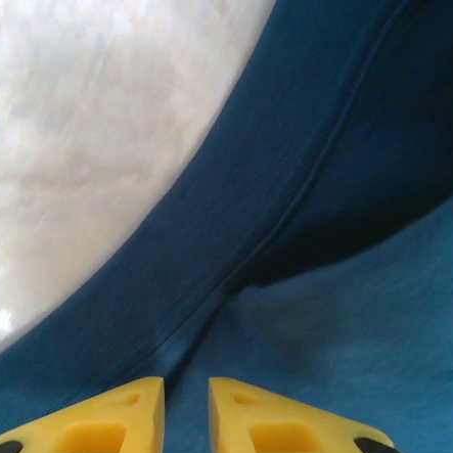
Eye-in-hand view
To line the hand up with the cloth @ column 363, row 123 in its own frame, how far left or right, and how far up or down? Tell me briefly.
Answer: Move 37 millimetres to the right and 59 millimetres up.
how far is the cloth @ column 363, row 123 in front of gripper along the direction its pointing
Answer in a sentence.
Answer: Measured along the approach axis, the fingertips are short of the cloth @ column 363, row 123 by 19 millimetres.
